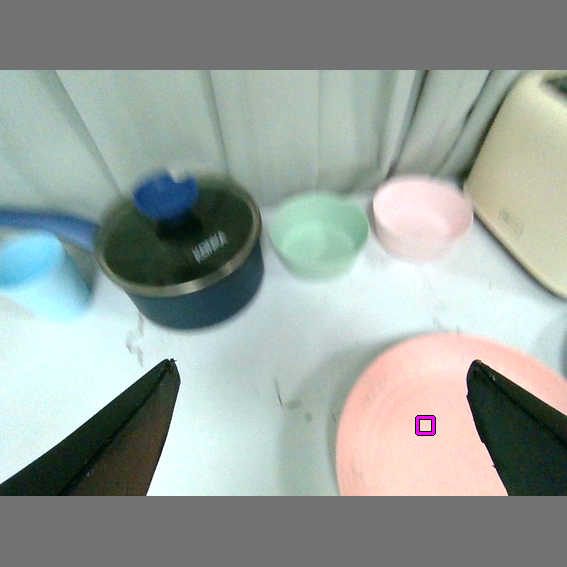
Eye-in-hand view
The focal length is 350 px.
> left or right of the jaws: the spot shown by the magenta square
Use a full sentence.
To line up with the spot shown by the magenta square, the gripper must shift right.
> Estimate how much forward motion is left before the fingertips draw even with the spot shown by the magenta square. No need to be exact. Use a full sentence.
Measured along the approach axis, the fingertips are short of the spot shown by the magenta square by 5 inches.
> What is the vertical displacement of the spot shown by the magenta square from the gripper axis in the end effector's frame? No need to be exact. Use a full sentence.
In the gripper frame, the spot shown by the magenta square's up/down displacement from the approach line is 8 inches down.
